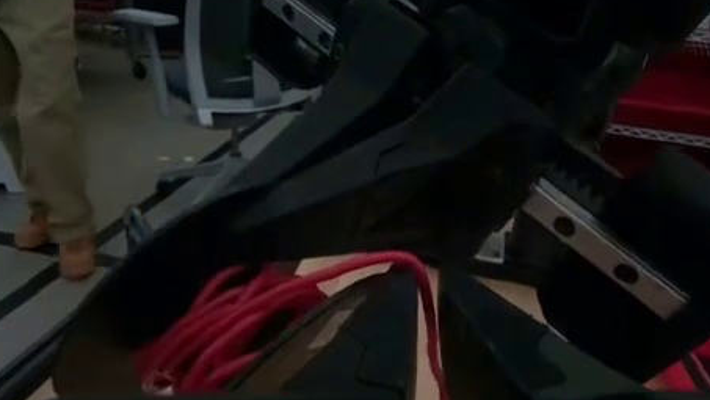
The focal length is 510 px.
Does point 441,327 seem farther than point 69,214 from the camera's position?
No

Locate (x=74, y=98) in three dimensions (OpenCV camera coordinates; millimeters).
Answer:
(-839, -305, 1560)

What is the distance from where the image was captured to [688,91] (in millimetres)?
1692

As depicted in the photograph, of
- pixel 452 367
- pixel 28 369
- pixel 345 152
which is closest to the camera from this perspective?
pixel 452 367

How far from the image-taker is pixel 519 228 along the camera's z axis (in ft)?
1.736

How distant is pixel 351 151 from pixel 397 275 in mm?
37

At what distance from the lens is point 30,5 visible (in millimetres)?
1405

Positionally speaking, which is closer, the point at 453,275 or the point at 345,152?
the point at 453,275

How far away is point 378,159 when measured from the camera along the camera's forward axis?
12.2 centimetres

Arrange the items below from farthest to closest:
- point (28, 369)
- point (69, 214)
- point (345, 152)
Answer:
point (69, 214), point (28, 369), point (345, 152)

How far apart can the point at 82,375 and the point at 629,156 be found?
197.8 cm

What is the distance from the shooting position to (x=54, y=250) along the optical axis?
1856mm

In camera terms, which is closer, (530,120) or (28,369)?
(530,120)

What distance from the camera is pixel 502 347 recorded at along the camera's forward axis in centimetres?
6.9

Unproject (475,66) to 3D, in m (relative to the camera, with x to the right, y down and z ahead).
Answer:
(0.032, -0.036, 0.134)

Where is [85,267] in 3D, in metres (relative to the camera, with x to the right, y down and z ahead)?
(-0.891, 0.224, 1.722)

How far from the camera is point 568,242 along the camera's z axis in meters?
0.143

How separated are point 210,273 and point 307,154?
0.114 feet

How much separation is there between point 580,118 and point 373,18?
0.237 ft

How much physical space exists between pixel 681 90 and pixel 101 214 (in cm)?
223.7

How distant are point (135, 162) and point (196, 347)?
8.703 feet

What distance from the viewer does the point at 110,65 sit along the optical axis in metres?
4.018

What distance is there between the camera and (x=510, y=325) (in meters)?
0.075
